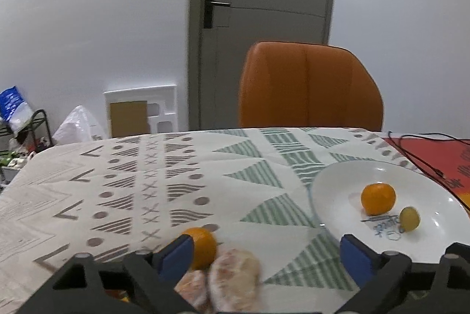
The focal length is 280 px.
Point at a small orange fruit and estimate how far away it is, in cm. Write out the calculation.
Position in the image: (378, 197)
Edge pixels: (375, 183), (381, 214)
Apparent span = sqrt((381 - 375)^2 + (214 - 183)^2) = 32 px
Actual span: about 3.6 cm
Depth = focal length * actual span / apparent span = 280 * 3.6 / 32 = 31.5 cm
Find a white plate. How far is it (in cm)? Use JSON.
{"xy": [336, 189], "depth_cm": 32.5}
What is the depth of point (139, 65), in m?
1.389
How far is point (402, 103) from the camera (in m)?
1.083
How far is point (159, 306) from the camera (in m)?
0.063
